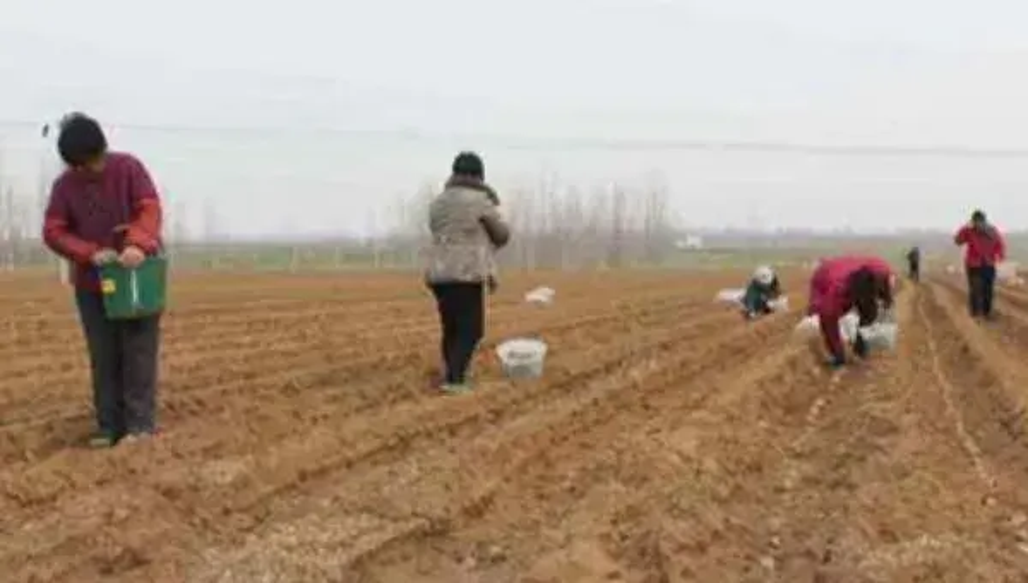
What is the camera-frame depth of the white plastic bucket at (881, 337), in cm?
1343.0
